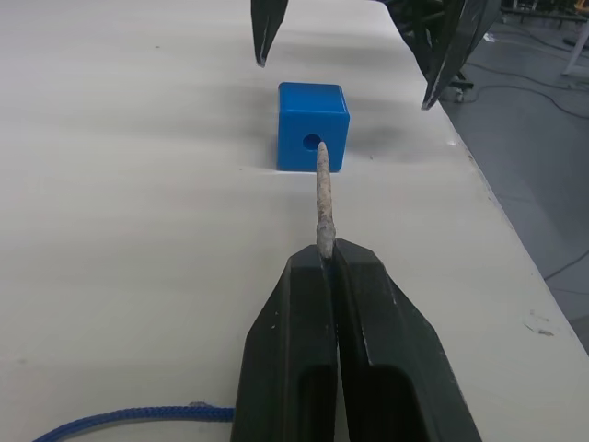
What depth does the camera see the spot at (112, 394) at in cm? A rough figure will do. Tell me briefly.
9 centimetres from the camera.
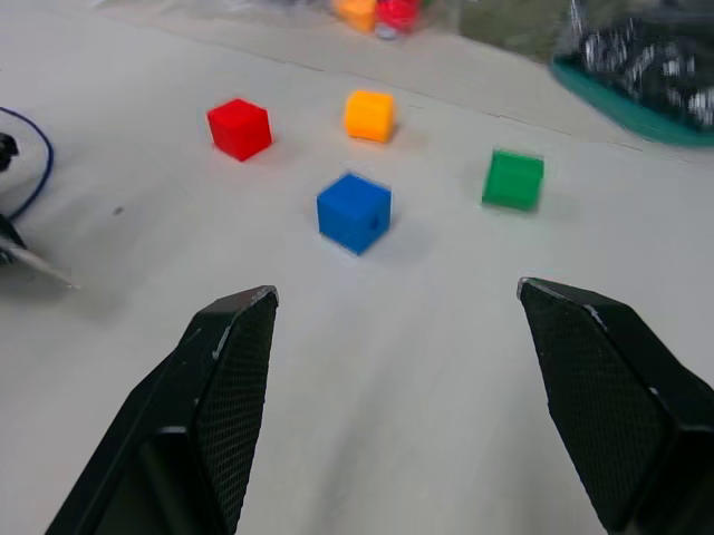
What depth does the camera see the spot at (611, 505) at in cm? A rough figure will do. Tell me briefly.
7 centimetres from the camera.
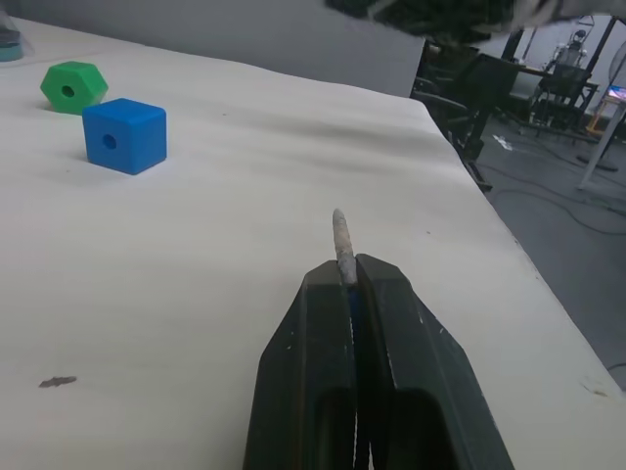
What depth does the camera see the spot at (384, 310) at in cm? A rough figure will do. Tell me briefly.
7 centimetres from the camera.
